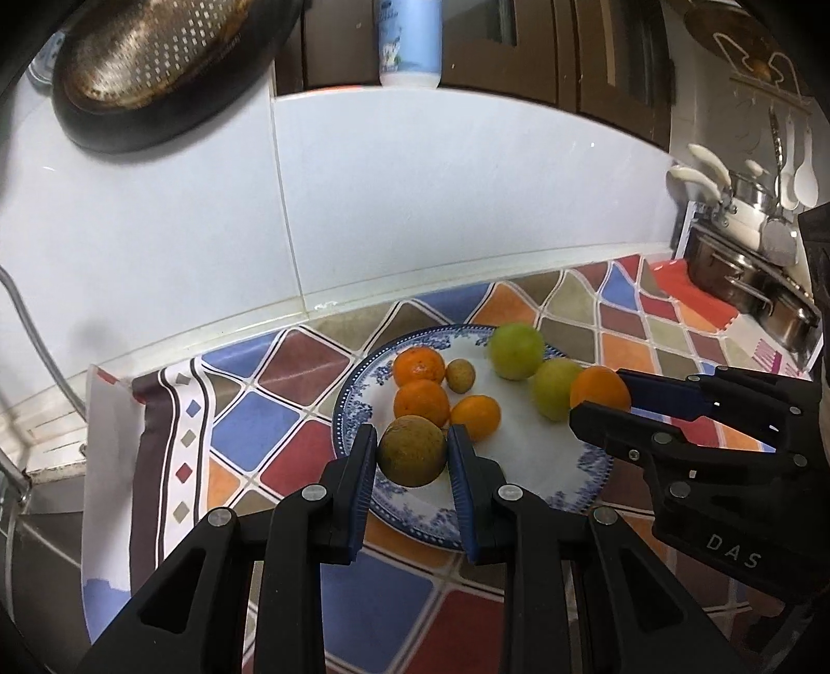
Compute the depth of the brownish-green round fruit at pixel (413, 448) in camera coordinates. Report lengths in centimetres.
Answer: About 10.8 cm from the camera.
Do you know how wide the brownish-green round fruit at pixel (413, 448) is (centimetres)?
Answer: I'd say 2.5 cm.
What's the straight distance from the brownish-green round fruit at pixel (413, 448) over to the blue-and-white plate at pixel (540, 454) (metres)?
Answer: Straight line: 0.143 m.
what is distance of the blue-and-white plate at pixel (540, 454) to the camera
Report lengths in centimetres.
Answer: The depth is 20.9 cm.
